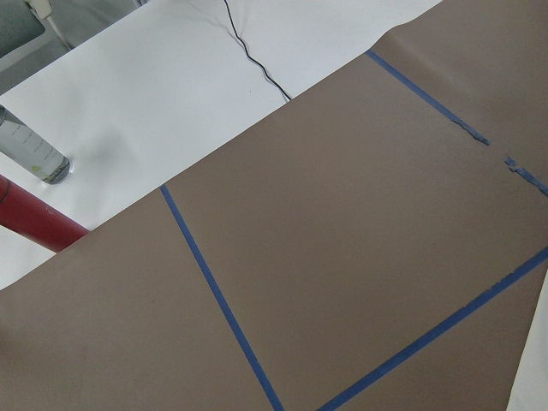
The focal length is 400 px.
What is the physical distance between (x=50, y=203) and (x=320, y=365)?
0.664 metres

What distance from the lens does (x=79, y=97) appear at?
97.2 centimetres

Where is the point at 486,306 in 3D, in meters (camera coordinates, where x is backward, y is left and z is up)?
(-0.434, -0.232, -0.107)

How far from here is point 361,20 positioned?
84.5 cm

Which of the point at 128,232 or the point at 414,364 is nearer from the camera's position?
the point at 414,364

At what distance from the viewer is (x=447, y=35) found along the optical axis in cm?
62.6

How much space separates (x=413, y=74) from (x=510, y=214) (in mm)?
259

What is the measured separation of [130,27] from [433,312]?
1.019 meters

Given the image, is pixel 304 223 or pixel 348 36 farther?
pixel 348 36

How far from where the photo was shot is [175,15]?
1027 mm

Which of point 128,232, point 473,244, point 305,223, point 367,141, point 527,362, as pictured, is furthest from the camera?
point 128,232

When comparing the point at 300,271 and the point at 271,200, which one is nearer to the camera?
the point at 300,271

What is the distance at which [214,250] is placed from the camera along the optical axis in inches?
21.91

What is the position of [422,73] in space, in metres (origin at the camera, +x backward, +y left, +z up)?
(-0.605, -0.225, 0.205)

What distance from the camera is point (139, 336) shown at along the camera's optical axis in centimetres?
52.6

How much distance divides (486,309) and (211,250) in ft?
1.139

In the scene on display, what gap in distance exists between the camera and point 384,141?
22.27 inches

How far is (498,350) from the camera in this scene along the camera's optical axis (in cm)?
41.1

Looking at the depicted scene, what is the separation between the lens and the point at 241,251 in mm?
545

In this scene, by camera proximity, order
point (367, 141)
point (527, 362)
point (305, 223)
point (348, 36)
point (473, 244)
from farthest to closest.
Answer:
1. point (348, 36)
2. point (367, 141)
3. point (305, 223)
4. point (473, 244)
5. point (527, 362)

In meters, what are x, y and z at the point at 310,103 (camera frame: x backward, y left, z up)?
(-0.635, -0.057, 0.167)

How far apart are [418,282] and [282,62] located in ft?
1.865

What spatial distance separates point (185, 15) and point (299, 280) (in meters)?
0.817
